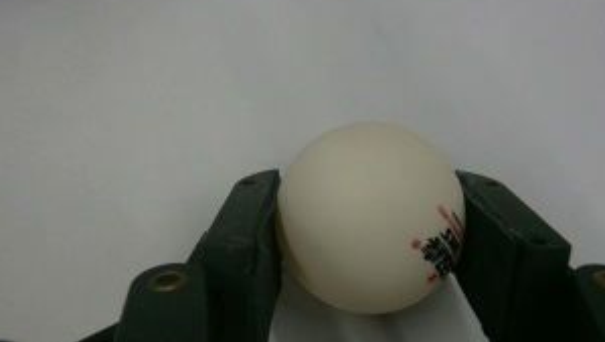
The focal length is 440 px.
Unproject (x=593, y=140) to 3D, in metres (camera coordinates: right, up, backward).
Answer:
(0.086, 0.009, -0.125)

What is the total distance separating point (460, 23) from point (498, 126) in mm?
39

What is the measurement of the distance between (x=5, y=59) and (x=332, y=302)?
123 millimetres

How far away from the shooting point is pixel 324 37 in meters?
0.14

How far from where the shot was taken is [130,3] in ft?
0.47

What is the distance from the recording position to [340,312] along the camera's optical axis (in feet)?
0.34

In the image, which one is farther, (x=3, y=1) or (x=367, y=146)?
(x=3, y=1)

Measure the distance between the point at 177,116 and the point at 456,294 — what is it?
0.293 feet

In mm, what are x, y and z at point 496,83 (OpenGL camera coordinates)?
(60, 27, -132)

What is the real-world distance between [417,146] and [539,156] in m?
0.07

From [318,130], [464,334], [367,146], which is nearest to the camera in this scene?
[367,146]

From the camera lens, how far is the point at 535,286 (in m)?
0.07

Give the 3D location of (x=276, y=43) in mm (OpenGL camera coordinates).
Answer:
(-8, 39, -138)

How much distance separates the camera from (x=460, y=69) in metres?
0.13

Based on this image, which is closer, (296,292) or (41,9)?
(296,292)

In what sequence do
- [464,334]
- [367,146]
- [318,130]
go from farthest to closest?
1. [318,130]
2. [464,334]
3. [367,146]

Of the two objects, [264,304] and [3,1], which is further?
[3,1]

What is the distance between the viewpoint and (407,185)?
0.07 meters

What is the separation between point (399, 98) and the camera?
0.13 m

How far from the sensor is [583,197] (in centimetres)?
11.7

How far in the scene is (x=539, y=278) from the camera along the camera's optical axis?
66 millimetres

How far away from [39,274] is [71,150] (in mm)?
33

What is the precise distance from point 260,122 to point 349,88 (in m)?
0.03
